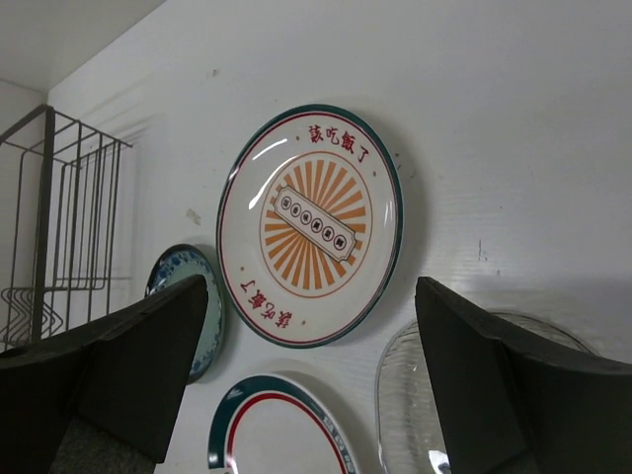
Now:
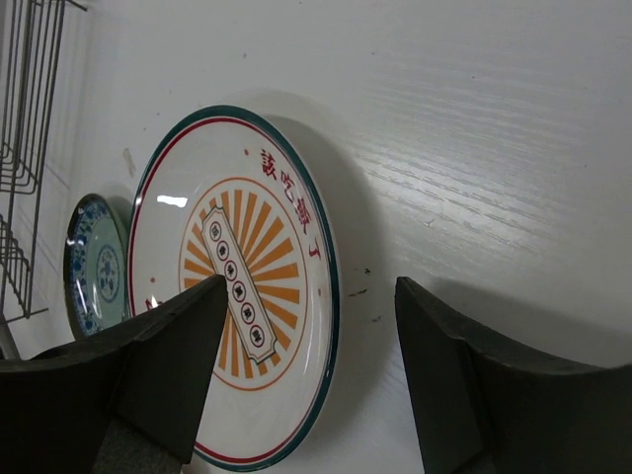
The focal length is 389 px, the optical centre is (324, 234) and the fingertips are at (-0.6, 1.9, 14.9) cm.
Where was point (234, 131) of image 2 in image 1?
[285, 130]
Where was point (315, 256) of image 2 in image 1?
[364, 156]
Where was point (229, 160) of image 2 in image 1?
[285, 152]
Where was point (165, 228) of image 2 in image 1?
[244, 228]
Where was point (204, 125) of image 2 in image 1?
[261, 140]
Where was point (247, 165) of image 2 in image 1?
[299, 146]
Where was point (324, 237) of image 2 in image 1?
[368, 138]
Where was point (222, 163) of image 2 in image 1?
[280, 157]
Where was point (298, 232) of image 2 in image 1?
[347, 157]
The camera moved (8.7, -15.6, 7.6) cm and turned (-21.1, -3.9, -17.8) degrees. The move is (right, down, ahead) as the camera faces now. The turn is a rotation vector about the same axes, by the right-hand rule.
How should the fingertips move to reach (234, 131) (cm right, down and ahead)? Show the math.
In image 1: (285, 130)
Lens distortion: small
With the camera's turn undone = (285, 130) rotated by (21.1, 3.9, 17.8) degrees = (372, -51)
Disparity in y = -51 − 131 = -182 px
Pixels from centre = -51 − 234 = -285 px
Depth = (focal length × move down − pixels from centre × move ahead) ÷ disparity = (389 × (-15.6) − (-285) × 7.6) ÷ (-182) = (-6068.4 − (-2166)) ÷ (-182) = -3902.4 ÷ (-182) = 21.4 cm
Right of the camera = (x − centre x) × depth ÷ focal length = (234 − 324) × 21.4 ÷ 389 = -5.0 cm
Down from the camera = (y − centre y) × depth ÷ focal length = (131 − 234) × 21.4 ÷ 389 = -5.7 cm
From the fingertips = (right, down, depth) − fingertips = (-5.0, -5.7, 21.4) − (-0.6, 1.9, 14.9) = (-4.4, -7.6, 6.5) cm
Between the fingers? no
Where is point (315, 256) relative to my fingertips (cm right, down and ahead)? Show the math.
In image 1: (364, 156)
Lens distortion: small
With the camera's turn undone = (364, 156) rotated by (21.1, 3.9, 17.8) degrees = (450, 12)
Disparity in y = 12 − 256 = -244 px
Pixels from centre = 12 − 234 = -222 px
Depth = (focal length × move down − pixels from centre × move ahead) ÷ disparity = (389 × (-15.6) − (-222) × 7.6) ÷ (-244) = (-6068.4 − (-1687.2)) ÷ (-244) = -4381.2 ÷ (-244) = 18.0 cm
Right of the camera = (x − centre x) × depth ÷ focal length = (315 − 324) × 18.0 ÷ 389 = -0.4 cm
Down from the camera = (y − centre y) × depth ÷ focal length = (256 − 234) × 18.0 ÷ 389 = 1.0 cm
From the fingertips = (right, down, depth) − fingertips = (-0.4, 1.0, 18.0) − (-0.6, 1.9, 14.9) = (0.2, -0.9, 3.1) cm
Between the fingers? no
